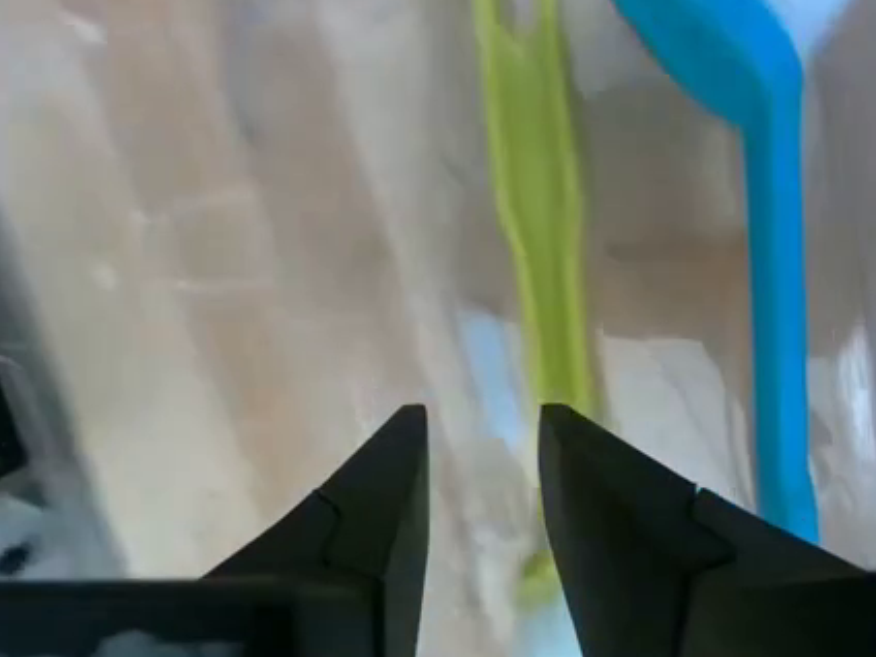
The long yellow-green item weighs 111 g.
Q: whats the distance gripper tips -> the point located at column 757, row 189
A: 8.6 centimetres.
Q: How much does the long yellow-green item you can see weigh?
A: The long yellow-green item weighs 111 g.
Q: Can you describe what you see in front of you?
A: I see a blurry, close-up view of a shiny surface with patches of brown and pale cream. A long yellow-green item and a long blue item with a bend near its top lie on it, towards the right. My two dark gripper fingers reach in from the bottom, and something dark and grey shows at the left edge.
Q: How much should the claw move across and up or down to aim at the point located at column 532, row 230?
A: Right by 1.4 centimetres, then up by 1.8 centimetres.
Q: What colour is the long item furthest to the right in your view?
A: Bright blue
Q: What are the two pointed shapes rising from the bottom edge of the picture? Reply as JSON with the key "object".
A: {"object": "gripper fingers"}
